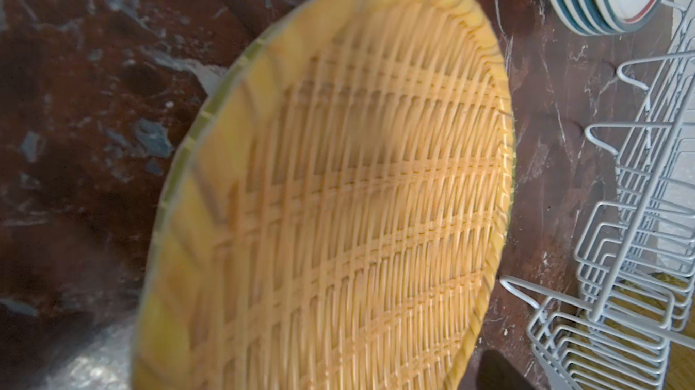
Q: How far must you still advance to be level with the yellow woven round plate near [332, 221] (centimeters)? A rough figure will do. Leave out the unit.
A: 3
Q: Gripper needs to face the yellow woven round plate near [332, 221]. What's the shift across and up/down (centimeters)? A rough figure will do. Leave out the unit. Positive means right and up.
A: (0, 2)
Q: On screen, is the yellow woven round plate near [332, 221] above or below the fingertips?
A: above
